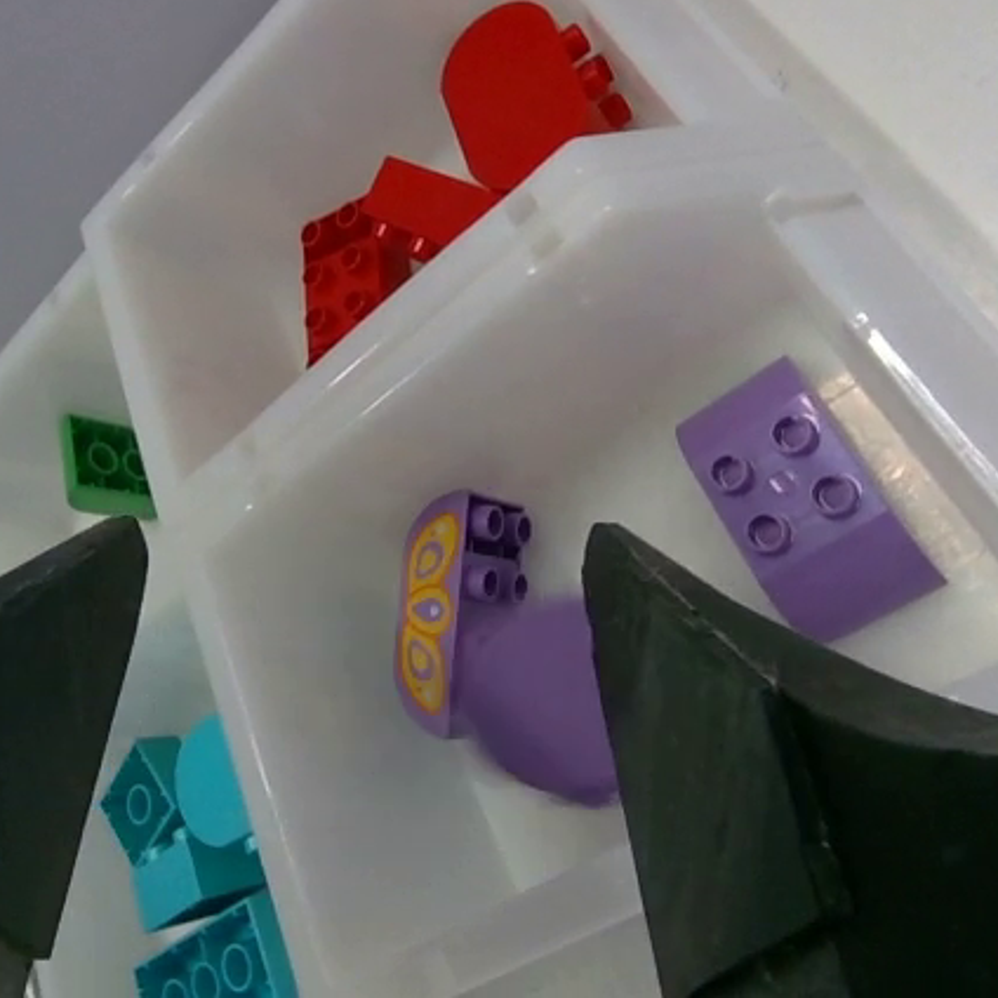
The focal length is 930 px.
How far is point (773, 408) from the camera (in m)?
0.211
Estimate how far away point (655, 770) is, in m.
0.108
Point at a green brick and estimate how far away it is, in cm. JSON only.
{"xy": [104, 467], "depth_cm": 35.8}
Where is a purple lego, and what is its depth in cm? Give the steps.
Location: (801, 504)
Edge pixels: (727, 393), (877, 618)
Apparent span = sqrt((877 - 727)^2 + (618 - 393)^2) = 270 px
Real span ≈ 6.1 cm
Depth = focal length * real span / apparent span = 930 * 6.1 / 270 = 21.0 cm
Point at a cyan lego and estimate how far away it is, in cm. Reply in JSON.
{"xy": [236, 956], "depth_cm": 28.1}
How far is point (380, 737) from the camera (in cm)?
23.3
